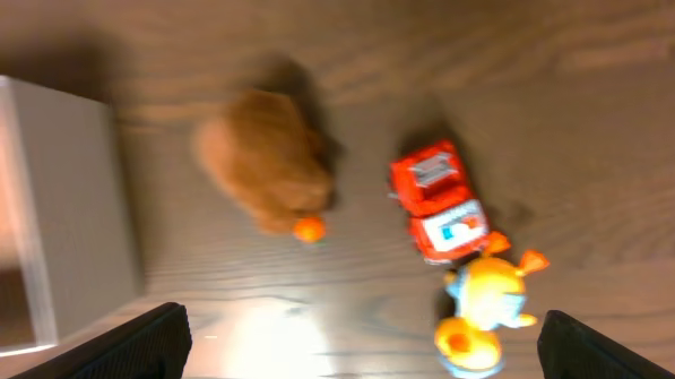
Tell me if the tool tip is pointed at the brown plush toy at pixel (260, 151) with no more than 5 cm of miss.
=> no
How far ahead of the fingertips is the brown plush toy at pixel (260, 151), measured along the gripper's pointing direction? Round it.
=> about 17 cm
